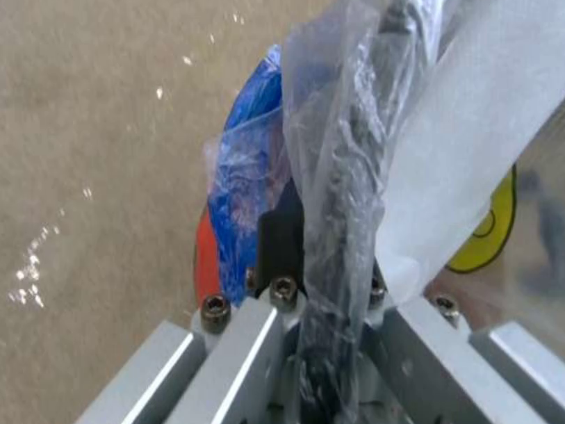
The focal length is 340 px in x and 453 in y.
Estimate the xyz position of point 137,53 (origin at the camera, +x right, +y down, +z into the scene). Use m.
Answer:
(-0.190, -0.155, 0.434)

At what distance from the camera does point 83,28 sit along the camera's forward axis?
415mm

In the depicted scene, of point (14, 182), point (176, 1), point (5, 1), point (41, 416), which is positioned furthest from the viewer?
point (176, 1)

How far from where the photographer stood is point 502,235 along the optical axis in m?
0.21

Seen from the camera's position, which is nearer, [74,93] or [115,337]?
[115,337]

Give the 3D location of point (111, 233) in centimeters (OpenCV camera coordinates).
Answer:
(-18.6, 1.8, 36.3)

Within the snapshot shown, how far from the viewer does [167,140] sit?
41.7 cm

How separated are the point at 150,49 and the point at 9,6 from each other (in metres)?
0.16

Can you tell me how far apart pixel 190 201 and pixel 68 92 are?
17.0cm

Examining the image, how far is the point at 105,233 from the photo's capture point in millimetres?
361

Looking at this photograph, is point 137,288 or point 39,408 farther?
point 137,288

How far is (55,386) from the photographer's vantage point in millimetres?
308

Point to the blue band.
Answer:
(244, 157)

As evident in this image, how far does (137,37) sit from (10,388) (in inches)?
12.98

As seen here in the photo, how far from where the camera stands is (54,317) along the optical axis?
1.057ft

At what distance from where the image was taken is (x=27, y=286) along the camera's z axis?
0.32 m

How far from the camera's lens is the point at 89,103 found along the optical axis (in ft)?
1.29

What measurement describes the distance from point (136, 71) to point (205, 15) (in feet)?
0.42
